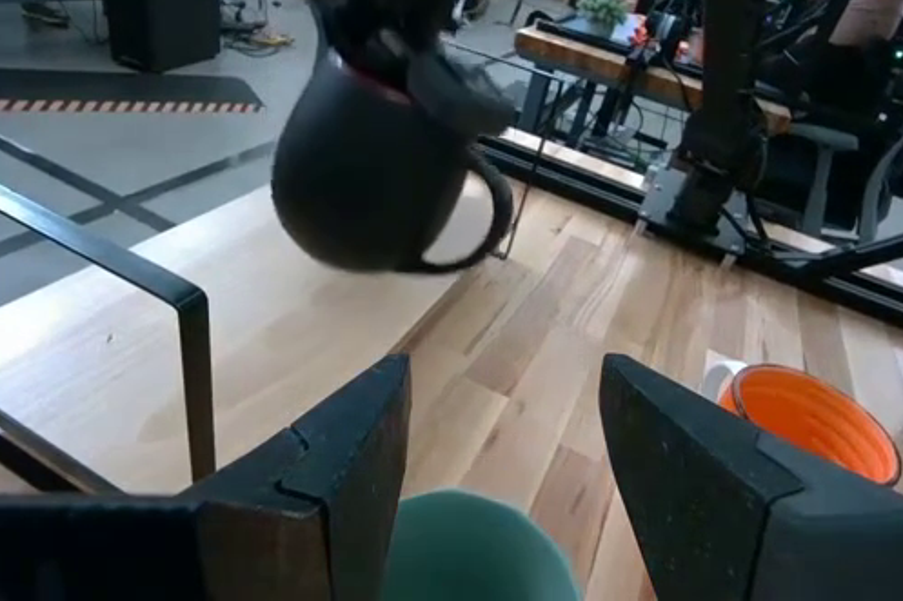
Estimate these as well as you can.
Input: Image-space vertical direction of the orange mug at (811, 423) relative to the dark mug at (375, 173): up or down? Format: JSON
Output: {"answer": "down"}
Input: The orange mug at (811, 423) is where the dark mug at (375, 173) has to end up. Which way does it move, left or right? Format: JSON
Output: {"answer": "right"}
